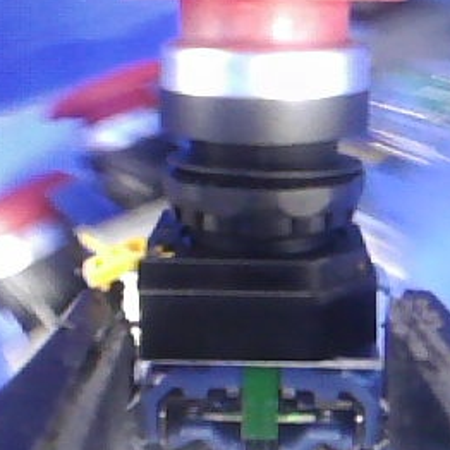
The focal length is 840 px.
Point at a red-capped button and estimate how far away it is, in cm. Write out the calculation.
Position in the image: (126, 88)
Opposite edges: (101, 76), (111, 116)
Span in the image = √((111 − 101)² + (116 − 76)²) = 41 px
Physical span ≈ 1.2 cm
Distance = focal length × physical span ÷ span in the image = 840 × 1.2 ÷ 41 = 24.6 cm
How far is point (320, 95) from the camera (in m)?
0.11
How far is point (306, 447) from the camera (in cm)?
10.9
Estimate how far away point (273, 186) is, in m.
0.11
